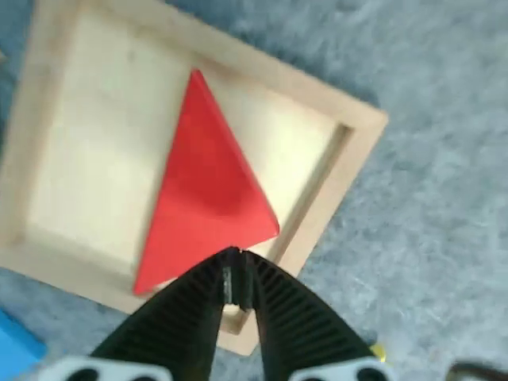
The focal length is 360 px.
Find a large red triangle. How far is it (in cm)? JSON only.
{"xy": [205, 182], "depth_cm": 13.8}
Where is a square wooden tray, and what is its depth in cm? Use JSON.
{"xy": [302, 94], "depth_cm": 12.2}
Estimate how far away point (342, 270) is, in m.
0.16
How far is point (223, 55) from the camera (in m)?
0.12
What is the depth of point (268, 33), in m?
0.12
